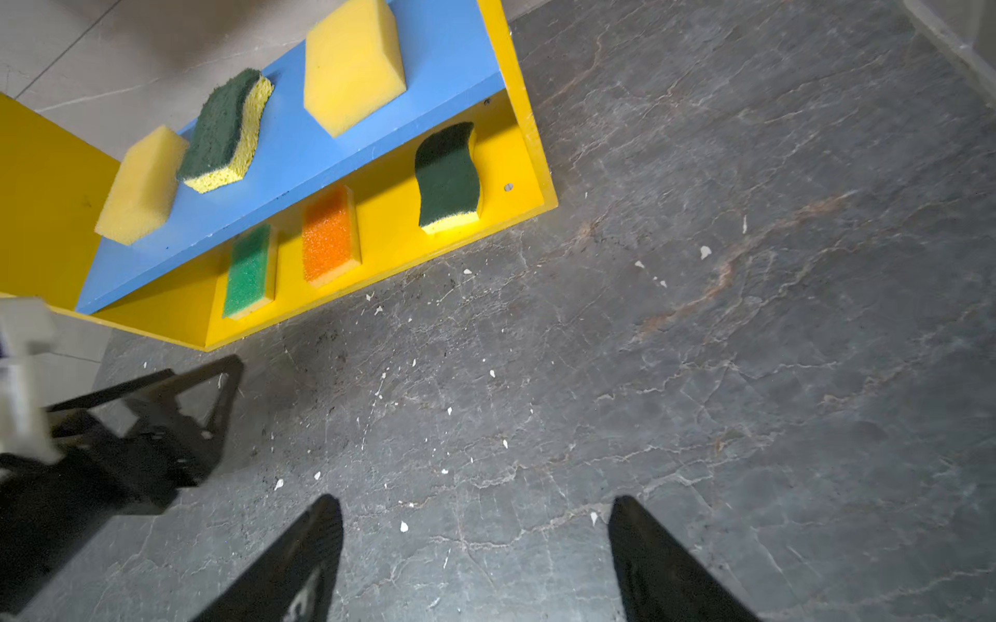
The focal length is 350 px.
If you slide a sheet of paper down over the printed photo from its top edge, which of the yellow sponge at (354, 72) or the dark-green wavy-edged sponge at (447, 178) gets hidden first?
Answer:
The yellow sponge.
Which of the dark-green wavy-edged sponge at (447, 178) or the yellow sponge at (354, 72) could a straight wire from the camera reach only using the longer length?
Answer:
The dark-green wavy-edged sponge.
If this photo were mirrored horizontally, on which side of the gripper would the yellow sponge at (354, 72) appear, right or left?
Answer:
Right.
